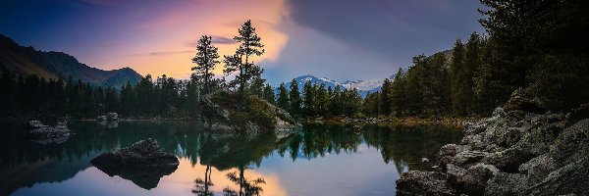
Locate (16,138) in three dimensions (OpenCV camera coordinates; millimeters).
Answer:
(-41091, 6015, 57562)

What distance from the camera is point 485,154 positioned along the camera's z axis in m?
23.3

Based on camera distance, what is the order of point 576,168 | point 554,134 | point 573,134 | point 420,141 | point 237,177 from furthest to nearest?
point 420,141 > point 237,177 > point 554,134 > point 573,134 > point 576,168

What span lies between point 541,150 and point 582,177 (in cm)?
711

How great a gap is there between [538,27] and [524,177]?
850cm

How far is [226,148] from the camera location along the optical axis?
44.8 meters

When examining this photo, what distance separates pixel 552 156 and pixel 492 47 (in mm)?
34154

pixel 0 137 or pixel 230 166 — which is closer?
pixel 230 166

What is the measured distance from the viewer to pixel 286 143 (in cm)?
5084

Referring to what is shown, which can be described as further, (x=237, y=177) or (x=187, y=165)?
(x=187, y=165)

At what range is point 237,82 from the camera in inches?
2948

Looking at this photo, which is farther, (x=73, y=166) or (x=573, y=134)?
(x=73, y=166)

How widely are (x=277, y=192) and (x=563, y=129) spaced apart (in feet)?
46.6

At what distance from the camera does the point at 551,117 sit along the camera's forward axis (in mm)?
21000

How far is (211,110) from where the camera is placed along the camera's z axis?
7306 cm

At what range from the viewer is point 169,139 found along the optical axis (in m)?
58.3

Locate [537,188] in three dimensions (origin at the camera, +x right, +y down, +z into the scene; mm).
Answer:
(8472, 3166, 13594)

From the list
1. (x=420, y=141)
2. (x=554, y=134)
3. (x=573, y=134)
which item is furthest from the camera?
(x=420, y=141)

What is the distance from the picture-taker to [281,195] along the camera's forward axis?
69.7 feet

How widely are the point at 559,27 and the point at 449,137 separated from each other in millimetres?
35206

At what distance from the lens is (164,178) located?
26250 millimetres

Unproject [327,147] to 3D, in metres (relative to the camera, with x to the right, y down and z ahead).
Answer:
(3.85, 5.81, 45.66)

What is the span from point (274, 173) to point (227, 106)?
45.7m
